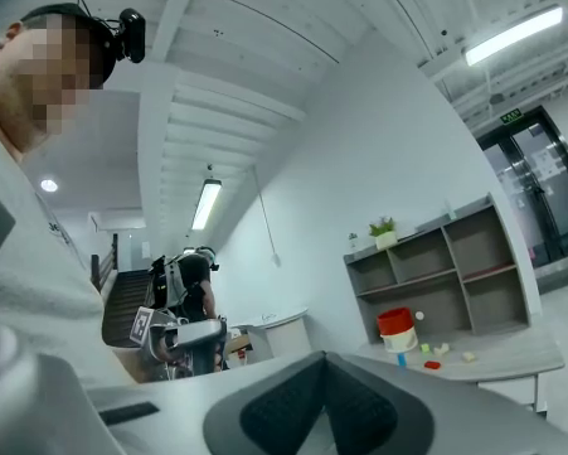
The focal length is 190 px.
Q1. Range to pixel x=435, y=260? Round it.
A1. Maybe 77 centimeters.

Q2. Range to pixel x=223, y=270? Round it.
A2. Maybe 364 centimeters.

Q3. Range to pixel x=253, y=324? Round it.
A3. Maybe 135 centimeters.

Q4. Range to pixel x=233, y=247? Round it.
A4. Maybe 311 centimeters.

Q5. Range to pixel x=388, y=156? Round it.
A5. Maybe 101 centimeters.

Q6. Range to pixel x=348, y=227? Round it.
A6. Maybe 128 centimeters.

